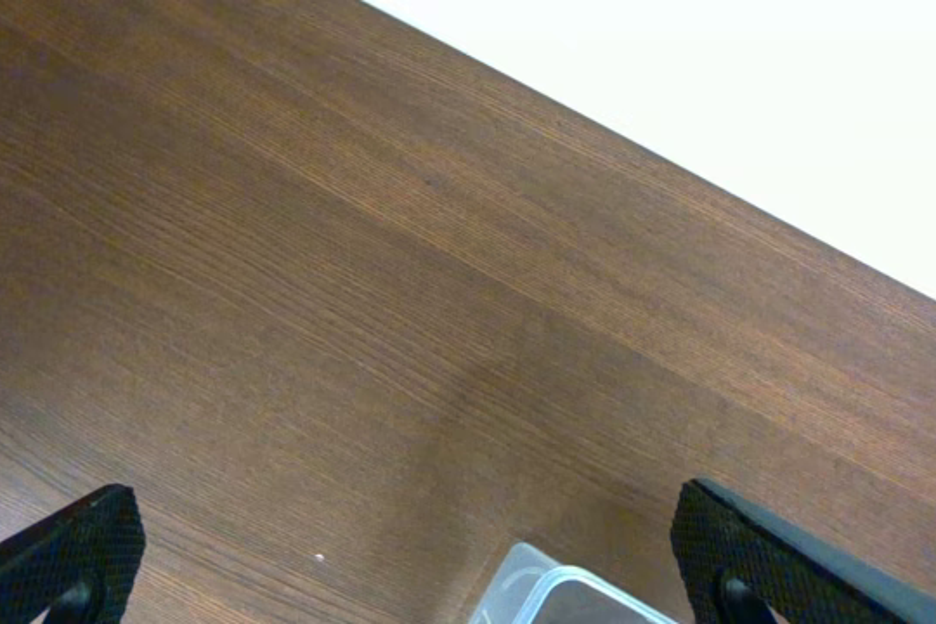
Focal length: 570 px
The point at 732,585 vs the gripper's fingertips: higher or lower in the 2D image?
lower
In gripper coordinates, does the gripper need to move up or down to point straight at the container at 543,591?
down
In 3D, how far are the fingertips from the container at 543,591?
230 millimetres
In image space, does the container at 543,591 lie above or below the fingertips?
below
